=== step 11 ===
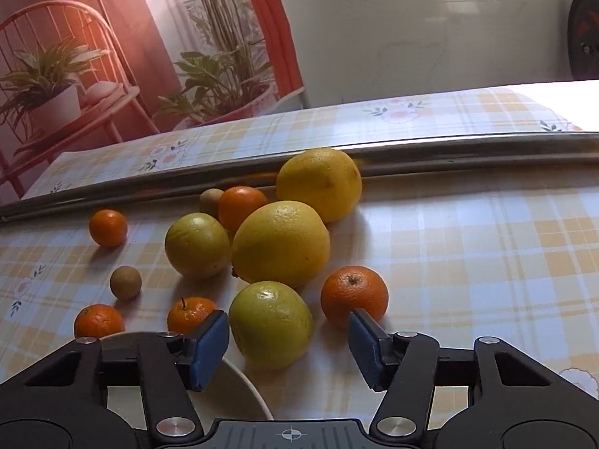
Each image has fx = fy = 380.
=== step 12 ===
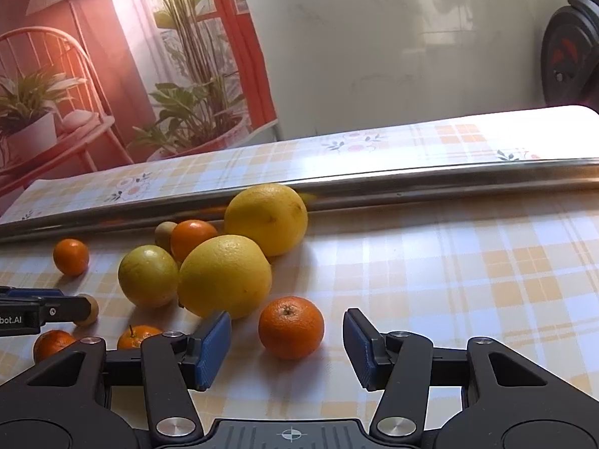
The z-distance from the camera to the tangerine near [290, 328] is 0.200 m.
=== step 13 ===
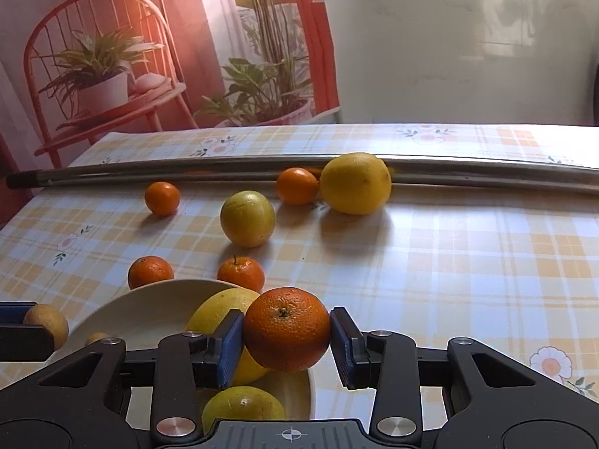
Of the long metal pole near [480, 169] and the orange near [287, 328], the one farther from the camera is the long metal pole.
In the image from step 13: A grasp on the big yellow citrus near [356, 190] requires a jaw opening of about 0.063 m.
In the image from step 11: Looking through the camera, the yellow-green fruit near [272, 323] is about 0.184 m away.
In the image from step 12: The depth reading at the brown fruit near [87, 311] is 0.259 m.
